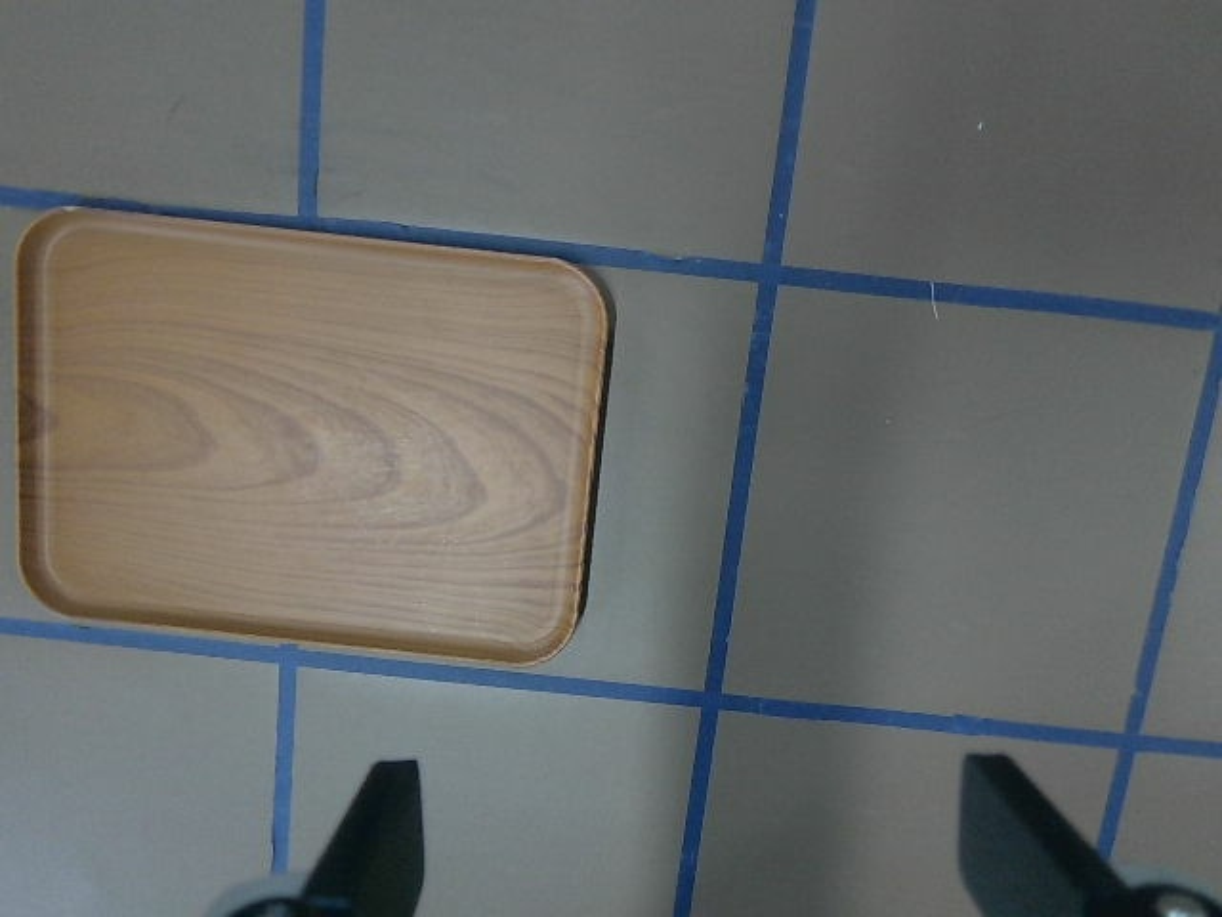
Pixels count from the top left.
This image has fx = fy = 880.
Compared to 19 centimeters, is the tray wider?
Yep
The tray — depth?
48.0 centimeters
